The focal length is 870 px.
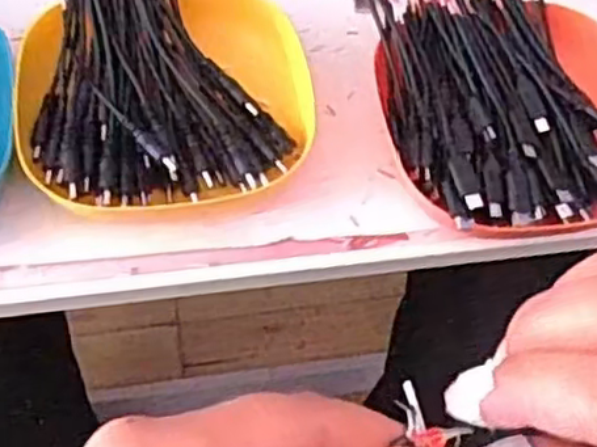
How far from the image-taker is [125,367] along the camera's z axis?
0.932m

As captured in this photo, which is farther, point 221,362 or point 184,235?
point 221,362

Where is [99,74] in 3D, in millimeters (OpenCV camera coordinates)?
(-96, -72, 415)

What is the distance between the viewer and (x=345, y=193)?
16.84 inches

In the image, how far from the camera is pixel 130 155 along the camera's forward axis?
0.398 metres

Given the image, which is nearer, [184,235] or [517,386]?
[517,386]

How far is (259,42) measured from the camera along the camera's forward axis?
44.3 centimetres

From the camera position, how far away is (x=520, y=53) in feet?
1.435

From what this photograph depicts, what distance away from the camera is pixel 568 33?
17.99 inches

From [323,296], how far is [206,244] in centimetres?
56.2

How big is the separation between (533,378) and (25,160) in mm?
274

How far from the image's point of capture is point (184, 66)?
1.406ft

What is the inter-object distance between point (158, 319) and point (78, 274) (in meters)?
0.553

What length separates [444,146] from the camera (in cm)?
39.7

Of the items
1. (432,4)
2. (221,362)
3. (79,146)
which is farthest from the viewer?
(221,362)

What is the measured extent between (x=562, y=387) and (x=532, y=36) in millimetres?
300

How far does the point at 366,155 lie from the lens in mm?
441

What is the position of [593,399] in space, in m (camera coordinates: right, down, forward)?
(0.060, 0.035, 0.179)

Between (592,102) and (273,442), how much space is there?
0.985 ft

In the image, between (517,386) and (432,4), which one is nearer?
(517,386)

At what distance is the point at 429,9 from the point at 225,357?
0.576 meters

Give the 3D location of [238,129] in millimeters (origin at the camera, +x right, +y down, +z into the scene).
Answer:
(-29, -46, 419)

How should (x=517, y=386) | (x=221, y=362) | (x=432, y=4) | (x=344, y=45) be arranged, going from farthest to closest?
(x=221, y=362) > (x=344, y=45) > (x=432, y=4) > (x=517, y=386)
